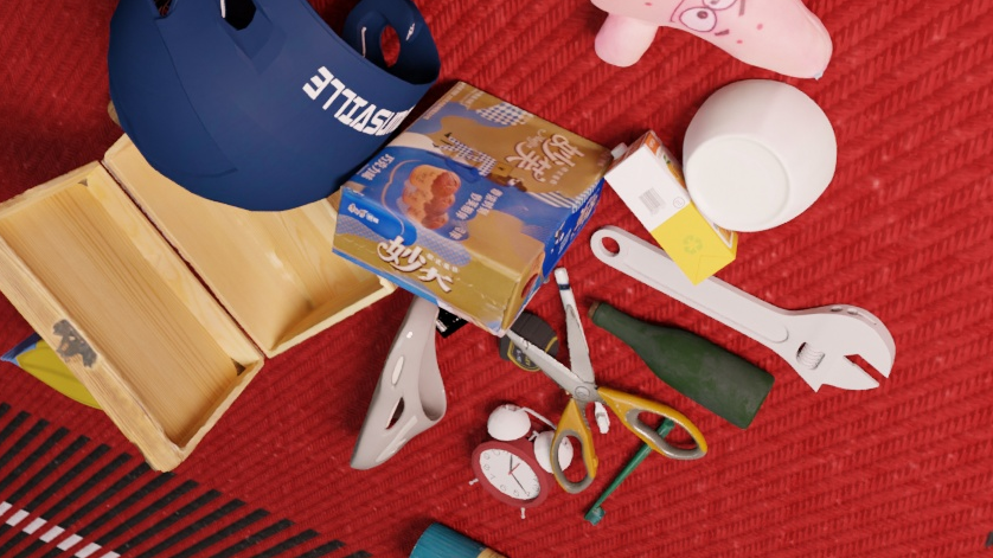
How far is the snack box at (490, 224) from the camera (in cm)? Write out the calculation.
Opposite edges: (354, 173), (550, 274)
True span parallel to the image plane ~ 17.9 cm
Span in the image = sqrt((550 - 354)**2 + (274 - 173)**2) = 220 px
Focal length ~ 1090 px
Depth = focal length * true span / span in the image = 1090 * 17.9 / 220 = 88.7 cm
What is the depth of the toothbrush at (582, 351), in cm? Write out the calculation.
Opposite edges: (554, 269), (602, 434)
True span parallel to the image plane ~ 16.6 cm
Span in the image = sqrt((602 - 554)**2 + (434 - 269)**2) = 172 px
Depth = focal length * true span / span in the image = 1090 * 16.6 / 172 = 105.2 cm
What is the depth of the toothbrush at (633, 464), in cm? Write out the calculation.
Opposite edges: (669, 419), (588, 522)
True span parallel to the image plane ~ 13.4 cm
Span in the image = sqrt((669 - 588)**2 + (522 - 419)**2) = 131 px
Depth = focal length * true span / span in the image = 1090 * 13.4 / 131 = 111.5 cm
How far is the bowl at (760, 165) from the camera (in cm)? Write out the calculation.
Opposite edges: (682, 155), (837, 155)
True span parallel to the image plane ~ 11.8 cm
Span in the image = 837 - 682 = 155 px
Depth = focal length * true span / span in the image = 1090 * 11.8 / 155 = 83.0 cm
